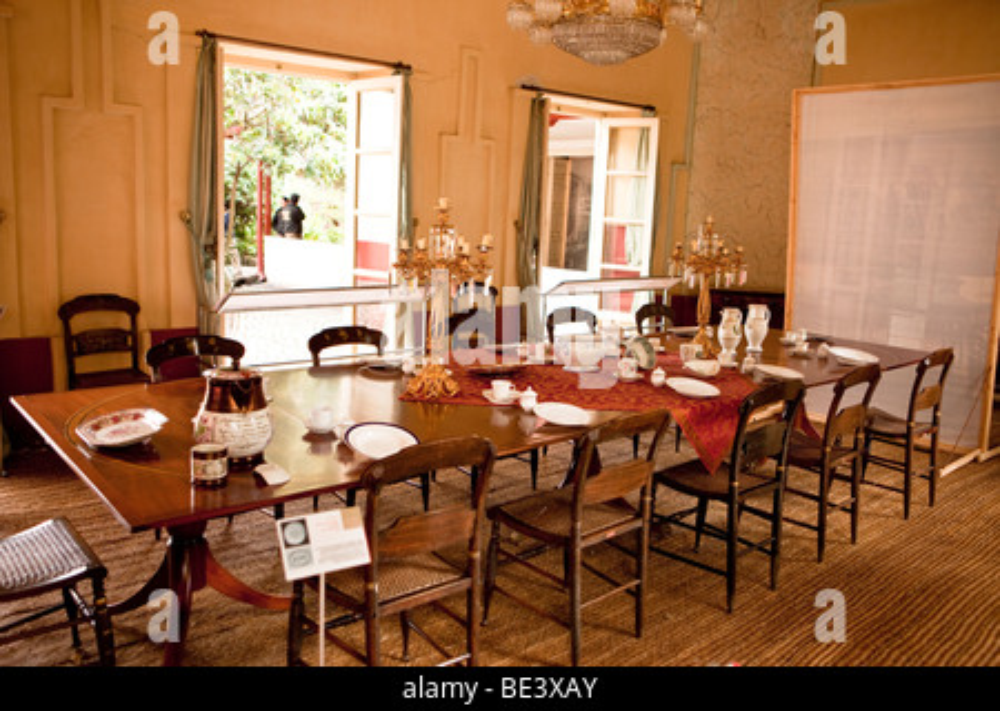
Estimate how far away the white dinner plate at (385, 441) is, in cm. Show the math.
Endpoints: (343, 441), (418, 441)
Physical size ~ 23.6 cm
Apparent size = 418 - 343 = 75 px
Focal length ~ 830 px
Depth = focal length * physical size / apparent size = 830 * 23.6 / 75 = 261.2 cm
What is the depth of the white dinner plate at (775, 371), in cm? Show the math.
Endpoints: (753, 371), (803, 375)
Physical size ~ 23.4 cm
Apparent size = sqrt((803 - 753)**2 + (375 - 371)**2) = 50 px
Depth = focal length * physical size / apparent size = 830 * 23.4 / 50 = 388.4 cm
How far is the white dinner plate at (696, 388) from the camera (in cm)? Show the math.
Endpoints: (665, 383), (720, 392)
Physical size ~ 23.0 cm
Apparent size = sqrt((720 - 665)**2 + (392 - 383)**2) = 56 px
Depth = focal length * physical size / apparent size = 830 * 23.0 / 56 = 340.9 cm
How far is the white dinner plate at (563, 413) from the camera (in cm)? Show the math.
Endpoints: (534, 410), (593, 419)
Physical size ~ 21.3 cm
Apparent size = sqrt((593 - 534)**2 + (419 - 410)**2) = 60 px
Depth = focal length * physical size / apparent size = 830 * 21.3 / 60 = 294.6 cm
